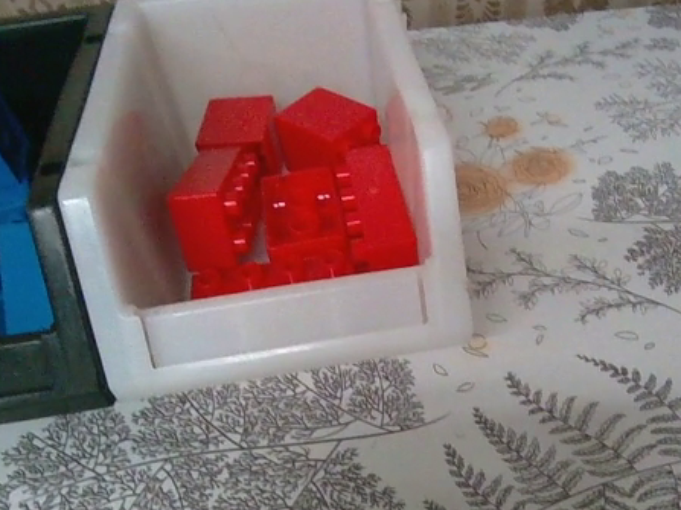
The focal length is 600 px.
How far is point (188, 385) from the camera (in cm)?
19.5
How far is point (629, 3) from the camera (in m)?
0.420
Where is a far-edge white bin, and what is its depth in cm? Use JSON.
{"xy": [282, 38], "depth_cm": 27.8}
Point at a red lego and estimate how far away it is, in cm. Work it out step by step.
Pixel: (326, 124)
Edge pixels: (283, 153), (364, 105)
Size in pixels = √((364 - 283)² + (153 - 105)²) = 94 px
Real size ≈ 4.4 cm
Depth = focal length · real size / size in pixels = 600 · 4.4 / 94 = 28.1 cm
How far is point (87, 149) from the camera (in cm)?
19.2
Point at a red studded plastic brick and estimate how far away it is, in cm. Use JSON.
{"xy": [215, 203], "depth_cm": 22.0}
